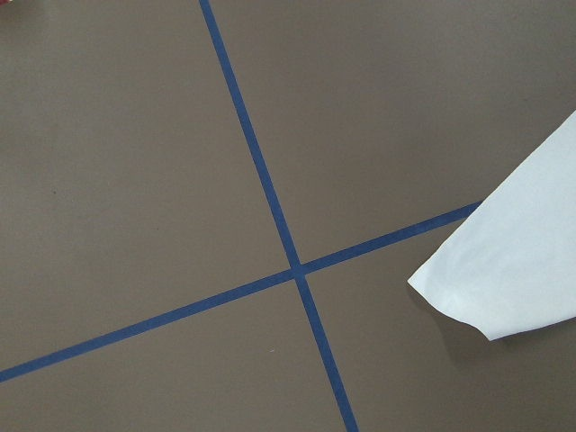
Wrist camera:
more distant: point (370, 384) or point (260, 100) - point (260, 100)
point (248, 242) distance to camera - 0.398 m
point (406, 126) depth value - 0.400 m
point (113, 355) / point (260, 100) distance - 0.284 m
dist point (248, 242) to point (370, 384) - 0.167 m
depth of point (77, 275) - 0.410 m
depth reading for point (251, 380) - 0.376 m
point-to-point distance point (406, 126)–point (77, 275) - 0.350 m
